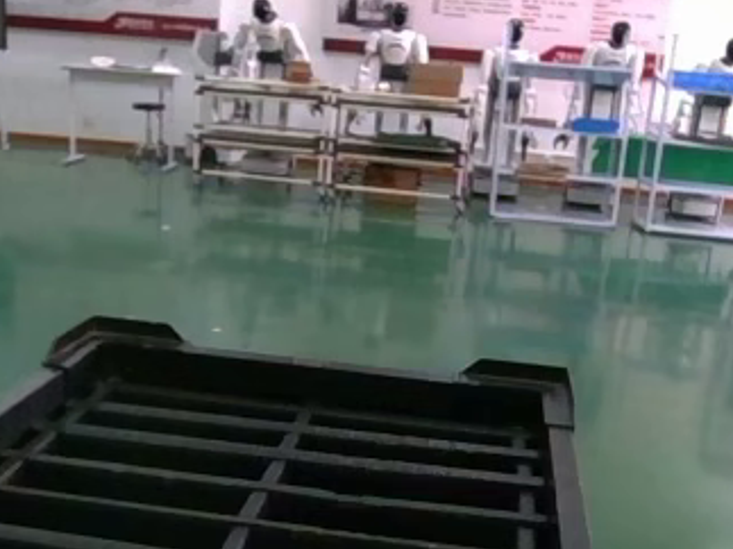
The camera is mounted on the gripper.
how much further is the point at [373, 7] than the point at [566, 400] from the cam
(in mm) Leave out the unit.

5950

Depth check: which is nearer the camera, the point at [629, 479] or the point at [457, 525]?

point at [457, 525]

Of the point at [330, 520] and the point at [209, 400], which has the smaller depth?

point at [330, 520]

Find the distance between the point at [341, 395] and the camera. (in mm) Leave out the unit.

581

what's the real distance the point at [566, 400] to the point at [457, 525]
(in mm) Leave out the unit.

133

